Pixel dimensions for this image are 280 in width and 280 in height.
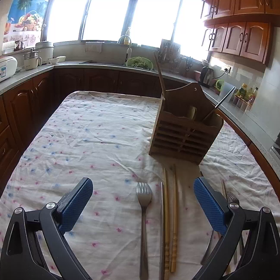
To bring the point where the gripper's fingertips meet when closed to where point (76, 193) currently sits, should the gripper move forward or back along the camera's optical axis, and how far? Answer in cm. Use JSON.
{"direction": "back", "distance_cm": 4.7}

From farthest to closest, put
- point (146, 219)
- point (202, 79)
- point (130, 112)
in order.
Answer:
point (202, 79) > point (130, 112) > point (146, 219)

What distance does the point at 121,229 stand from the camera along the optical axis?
0.172 metres

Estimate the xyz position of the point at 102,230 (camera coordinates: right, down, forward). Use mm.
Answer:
(-58, 138, 163)

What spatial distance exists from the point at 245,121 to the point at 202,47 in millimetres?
1394

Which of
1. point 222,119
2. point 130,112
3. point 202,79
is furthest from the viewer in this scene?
point 202,79

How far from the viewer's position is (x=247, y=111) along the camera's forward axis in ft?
2.652

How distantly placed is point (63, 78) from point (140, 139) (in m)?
1.243

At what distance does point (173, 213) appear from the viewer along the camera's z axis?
0.688ft

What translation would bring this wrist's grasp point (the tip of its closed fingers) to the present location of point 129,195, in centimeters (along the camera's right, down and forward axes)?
(-2.1, 6.3, 9.5)

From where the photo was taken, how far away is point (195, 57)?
5.324 ft

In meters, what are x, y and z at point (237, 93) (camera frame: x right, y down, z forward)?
(0.983, -0.479, 1.021)

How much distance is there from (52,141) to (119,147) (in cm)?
17.9

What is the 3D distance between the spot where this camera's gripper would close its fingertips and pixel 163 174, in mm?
164

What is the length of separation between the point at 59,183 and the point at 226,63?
199.0 centimetres

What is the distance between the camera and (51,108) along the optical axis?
1.196m

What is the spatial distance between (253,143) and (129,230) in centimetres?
67.2

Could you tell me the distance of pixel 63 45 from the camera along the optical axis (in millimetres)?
1282

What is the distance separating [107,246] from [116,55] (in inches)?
71.64

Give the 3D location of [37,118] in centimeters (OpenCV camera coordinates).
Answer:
(-94.9, -20.5, 95.5)

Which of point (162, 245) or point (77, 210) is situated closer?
point (77, 210)

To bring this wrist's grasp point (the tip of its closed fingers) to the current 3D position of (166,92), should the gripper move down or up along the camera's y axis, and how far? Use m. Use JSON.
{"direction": "up", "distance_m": 0.144}

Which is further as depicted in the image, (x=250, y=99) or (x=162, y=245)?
(x=250, y=99)

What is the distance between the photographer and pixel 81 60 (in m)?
1.351

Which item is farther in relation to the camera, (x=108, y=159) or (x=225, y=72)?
(x=225, y=72)

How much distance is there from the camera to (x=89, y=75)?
111.1 centimetres

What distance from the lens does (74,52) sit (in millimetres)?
1362
